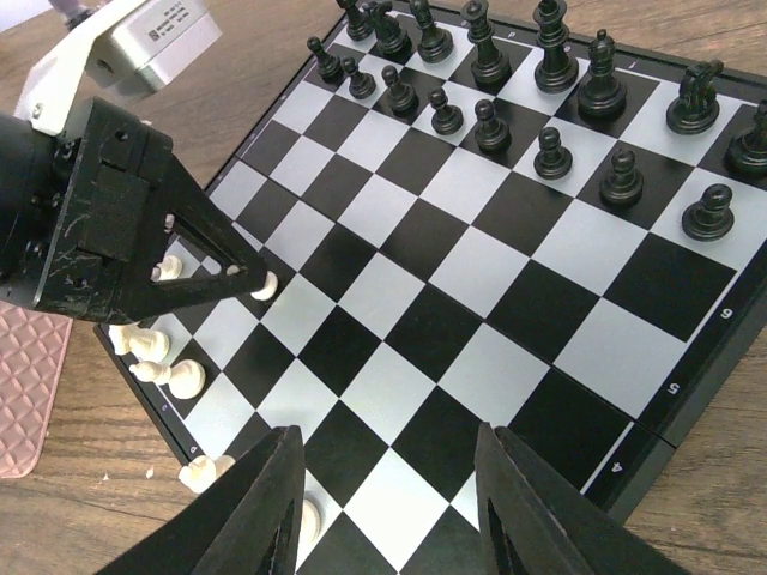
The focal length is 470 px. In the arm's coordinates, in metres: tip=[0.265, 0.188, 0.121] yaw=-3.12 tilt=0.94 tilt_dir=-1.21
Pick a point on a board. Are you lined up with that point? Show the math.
Board: pixel (461, 290)
Where the gripper would land, going straight down: (489, 475)
Error right in the picture ≈ -0.005 m
Error up in the picture ≈ 0.073 m
Picture right, in the arm's axes = (cos(yaw), sin(yaw)) = (cos(-3.12), sin(-3.12)) = (-1.000, -0.022)
Picture up, in the arm's axes = (-sin(yaw), cos(yaw)) = (0.022, -1.000)
Move = error right · picture right + error up · picture up = -0.005 · (-1.000, -0.022) + 0.073 · (0.022, -1.000) = (0.007, -0.073) m
New position = tip + move = (0.265, 0.188) + (0.007, -0.073) = (0.272, 0.115) m
Length of the move = √(0.007² + (-0.073)²) = 0.073 m
Lined up (within 0.02 m)? 0.073 ≥ 0.02, so no
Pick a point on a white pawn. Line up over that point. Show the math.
White pawn: pixel (200, 473)
Where the gripper would land, going straight down: (489, 475)
Error right in the picture ≈ -0.097 m
Error up in the picture ≈ -0.001 m
Picture right, in the arm's axes = (cos(yaw), sin(yaw)) = (cos(-3.12), sin(-3.12)) = (-1.000, -0.022)
Picture up, in the arm's axes = (-sin(yaw), cos(yaw)) = (0.022, -1.000)
Move = error right · picture right + error up · picture up = -0.097 · (-1.000, -0.022) + (-0.001) · (0.022, -1.000) = (0.097, 0.003) m
New position = tip + move = (0.265, 0.188) + (0.097, 0.003) = (0.362, 0.191) m
Length of the move = √(0.097² + 0.003²) = 0.097 m
Lined up already (within 0.02 m)? 0.097 ≥ 0.02, so no
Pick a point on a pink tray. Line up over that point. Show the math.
Pink tray: pixel (32, 338)
Where the gripper would land, going straight down: (489, 475)
Error right in the picture ≈ -0.286 m
Error up in the picture ≈ 0.084 m
Picture right, in the arm's axes = (cos(yaw), sin(yaw)) = (cos(-3.12), sin(-3.12)) = (-1.000, -0.022)
Picture up, in the arm's axes = (-sin(yaw), cos(yaw)) = (0.022, -1.000)
Move = error right · picture right + error up · picture up = -0.286 · (-1.000, -0.022) + 0.084 · (0.022, -1.000) = (0.288, -0.078) m
New position = tip + move = (0.265, 0.188) + (0.288, -0.078) = (0.553, 0.110) m
Length of the move = √(0.288² + (-0.078)²) = 0.298 m
Lined up already (within 0.02 m)? 0.298 ≥ 0.02, so no
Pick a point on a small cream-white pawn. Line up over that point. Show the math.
Small cream-white pawn: pixel (185, 377)
Where the gripper would land, going straight down: (489, 475)
Error right in the picture ≈ -0.145 m
Error up in the picture ≈ 0.046 m
Picture right, in the arm's axes = (cos(yaw), sin(yaw)) = (cos(-3.12), sin(-3.12)) = (-1.000, -0.022)
Picture up, in the arm's axes = (-sin(yaw), cos(yaw)) = (0.022, -1.000)
Move = error right · picture right + error up · picture up = -0.145 · (-1.000, -0.022) + 0.046 · (0.022, -1.000) = (0.146, -0.043) m
New position = tip + move = (0.265, 0.188) + (0.146, -0.043) = (0.411, 0.145) m
Length of the move = √(0.146² + (-0.043)²) = 0.152 m
Lined up already (within 0.02 m)? 0.152 ≥ 0.02, so no
